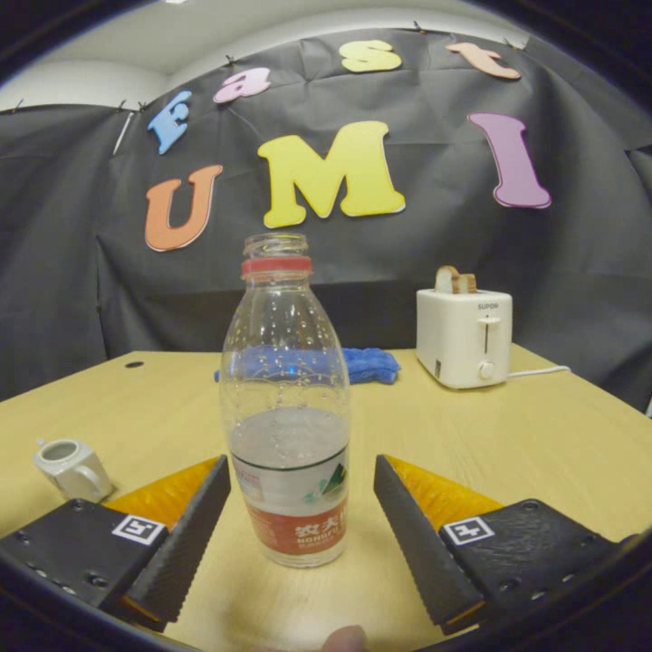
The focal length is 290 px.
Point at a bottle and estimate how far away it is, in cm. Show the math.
Pixel: (282, 365)
Edges: (220, 400), (349, 400)
Apparent size = 349 - 220 = 129 px
Physical size ≈ 5.5 cm
Distance from the camera = focal length × physical size / apparent size = 290 × 5.5 / 129 = 12.4 cm
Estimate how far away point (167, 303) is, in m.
0.799
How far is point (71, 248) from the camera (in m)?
0.794
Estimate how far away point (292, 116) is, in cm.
59.9
